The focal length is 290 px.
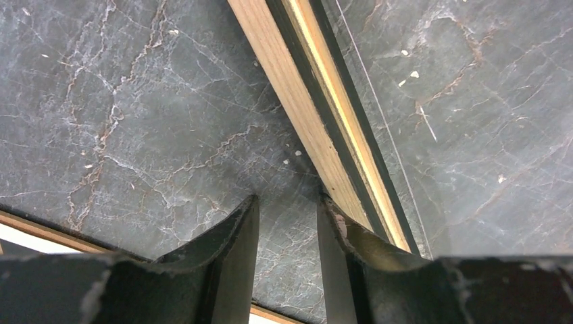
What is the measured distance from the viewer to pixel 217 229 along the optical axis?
3.81 inches

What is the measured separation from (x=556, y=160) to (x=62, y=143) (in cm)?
23.7

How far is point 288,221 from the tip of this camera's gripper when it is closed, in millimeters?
15

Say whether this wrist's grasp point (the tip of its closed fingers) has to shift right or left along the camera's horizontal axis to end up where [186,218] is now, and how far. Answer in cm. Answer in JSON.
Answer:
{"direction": "left", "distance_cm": 5.4}

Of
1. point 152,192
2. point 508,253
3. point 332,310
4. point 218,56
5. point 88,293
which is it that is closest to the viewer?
point 88,293

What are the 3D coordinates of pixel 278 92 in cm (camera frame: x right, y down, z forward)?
(-0.5, -3.0, 12.4)

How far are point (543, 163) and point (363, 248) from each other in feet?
0.404

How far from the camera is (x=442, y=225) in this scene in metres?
0.160

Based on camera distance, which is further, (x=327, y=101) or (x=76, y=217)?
(x=76, y=217)

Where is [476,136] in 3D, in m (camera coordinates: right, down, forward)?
(0.086, -0.012, 0.135)

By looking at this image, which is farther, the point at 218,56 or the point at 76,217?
the point at 76,217

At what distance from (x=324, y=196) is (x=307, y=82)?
5.2 cm

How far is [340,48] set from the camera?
0.384 ft

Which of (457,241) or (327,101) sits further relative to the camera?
(457,241)

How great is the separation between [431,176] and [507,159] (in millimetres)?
37

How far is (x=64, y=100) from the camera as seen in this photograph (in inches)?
4.95

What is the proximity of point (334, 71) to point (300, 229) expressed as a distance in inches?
3.35

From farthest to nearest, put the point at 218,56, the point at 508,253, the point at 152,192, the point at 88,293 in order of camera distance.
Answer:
the point at 508,253
the point at 152,192
the point at 218,56
the point at 88,293

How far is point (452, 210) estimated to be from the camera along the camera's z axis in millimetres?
155

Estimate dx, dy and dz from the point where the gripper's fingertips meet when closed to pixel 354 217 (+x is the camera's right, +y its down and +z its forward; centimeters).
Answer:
(3.6, 1.0, 0.7)

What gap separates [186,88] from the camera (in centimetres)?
12.4

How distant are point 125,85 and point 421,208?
0.505ft

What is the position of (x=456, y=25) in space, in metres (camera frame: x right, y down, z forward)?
(0.065, -0.054, 0.114)

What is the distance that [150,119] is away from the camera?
130 mm

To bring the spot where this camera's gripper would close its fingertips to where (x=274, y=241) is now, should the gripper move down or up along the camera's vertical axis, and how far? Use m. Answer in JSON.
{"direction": "down", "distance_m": 0.025}

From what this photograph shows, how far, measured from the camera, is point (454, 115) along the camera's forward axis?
0.428ft

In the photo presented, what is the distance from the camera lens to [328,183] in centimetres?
14.6
